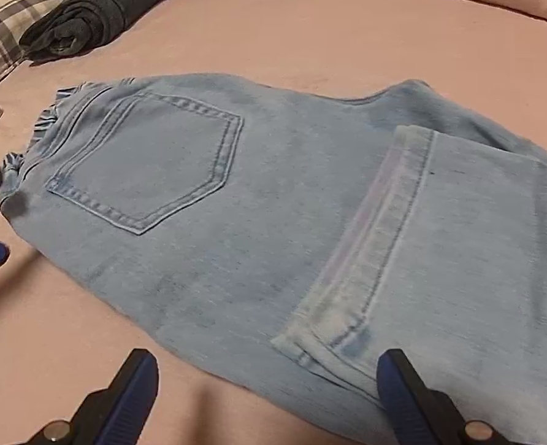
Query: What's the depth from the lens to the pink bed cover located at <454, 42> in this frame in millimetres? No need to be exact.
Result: 315 mm or so.
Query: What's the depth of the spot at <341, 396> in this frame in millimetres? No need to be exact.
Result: 135 mm or so.
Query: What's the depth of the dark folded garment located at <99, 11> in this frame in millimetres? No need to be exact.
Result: 443 mm or so.
